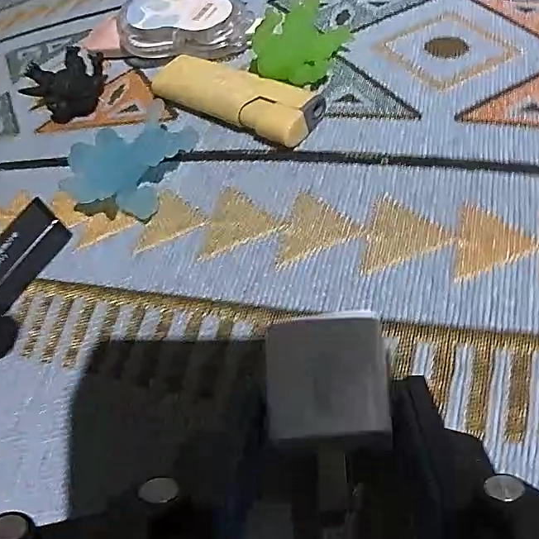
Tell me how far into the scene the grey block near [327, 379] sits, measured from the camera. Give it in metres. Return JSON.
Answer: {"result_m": 0.105}
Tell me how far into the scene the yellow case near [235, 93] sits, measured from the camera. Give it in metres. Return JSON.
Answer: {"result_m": 0.182}
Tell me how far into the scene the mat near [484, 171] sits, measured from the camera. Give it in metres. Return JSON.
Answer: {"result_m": 0.159}
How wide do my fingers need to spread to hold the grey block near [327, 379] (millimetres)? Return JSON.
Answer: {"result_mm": 26}
